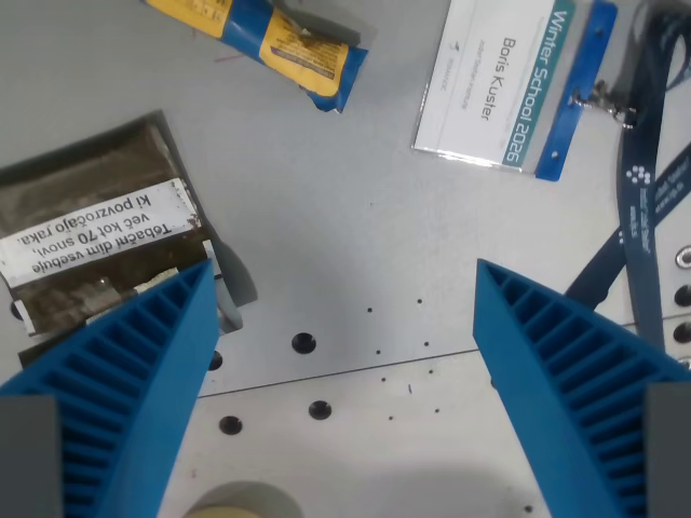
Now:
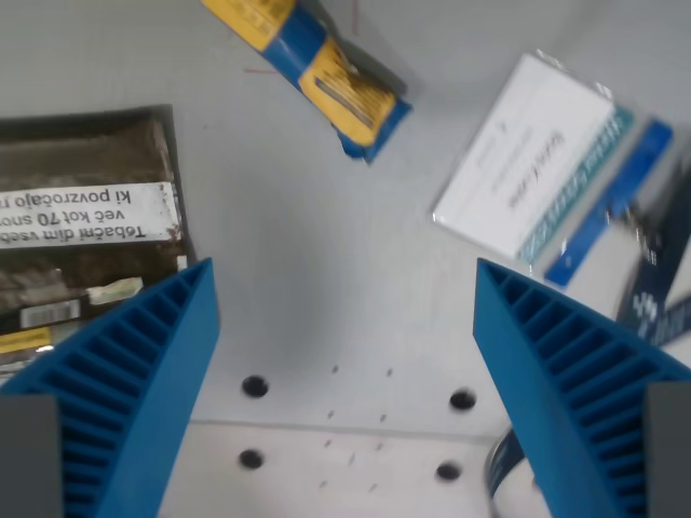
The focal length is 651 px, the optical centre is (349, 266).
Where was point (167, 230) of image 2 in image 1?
[188, 221]
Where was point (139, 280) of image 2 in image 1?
[175, 269]
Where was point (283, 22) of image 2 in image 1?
[230, 6]
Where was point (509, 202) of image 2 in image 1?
[481, 113]
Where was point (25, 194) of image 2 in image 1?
[62, 220]
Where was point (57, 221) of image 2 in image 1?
[95, 237]
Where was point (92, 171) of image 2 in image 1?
[111, 185]
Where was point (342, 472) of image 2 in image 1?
[403, 403]
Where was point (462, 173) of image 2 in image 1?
[431, 98]
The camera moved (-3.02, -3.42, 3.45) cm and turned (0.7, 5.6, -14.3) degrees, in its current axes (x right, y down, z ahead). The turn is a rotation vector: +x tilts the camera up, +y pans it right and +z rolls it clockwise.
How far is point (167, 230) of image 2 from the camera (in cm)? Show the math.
In image 1: (188, 221)
Lens distortion: small
With the camera's turn undone = (188, 221) rotated by (-0.7, -5.6, 14.3) degrees = (135, 180)
Shift in y = 180 - 230 = -50 px
Pixels from centre = 180 - 266 = -86 px
Depth = (focal length * move down - pixels from centre * move ahead) / shift = (651 * (-3.42) - (-86) * 3.45) / (-50) = (-2226.42 - (-296.7)) / (-50) = -1929.72 / (-50) = 38.6 cm
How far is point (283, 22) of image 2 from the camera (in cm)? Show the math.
In image 1: (230, 6)
Lens distortion: small
With the camera's turn undone = (230, 6) rotated by (-0.7, -5.6, 14.3) degrees = (233, -19)
Shift in x = 233 - 283 = -50 px
Pixels from centre = 233 - 349 = -116 px
Depth = (focal length * move right - pixels from centre * move ahead) / shift = (651 * (-3.02) - (-116) * 3.45) / (-50) = (-1966.02 - (-400.2)) / (-50) = -1565.82 / (-50) = 31.3 cm
